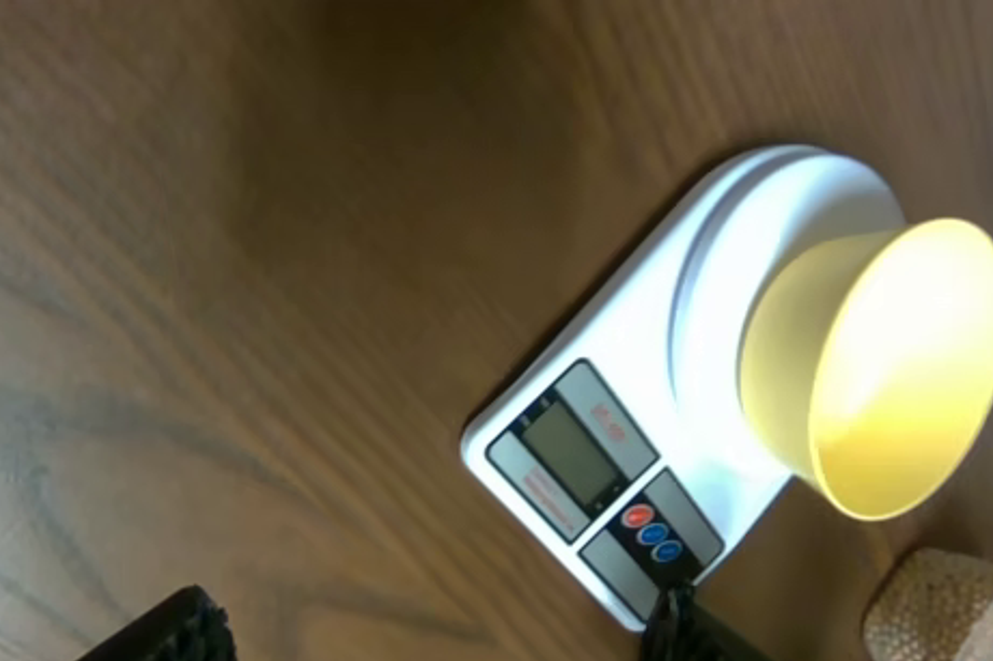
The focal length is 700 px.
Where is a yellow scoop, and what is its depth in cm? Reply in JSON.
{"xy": [877, 330], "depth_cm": 30.3}
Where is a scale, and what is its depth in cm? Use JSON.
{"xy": [614, 451], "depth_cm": 29.0}
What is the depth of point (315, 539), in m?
0.261
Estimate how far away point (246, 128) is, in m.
0.217
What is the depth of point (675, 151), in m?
0.294
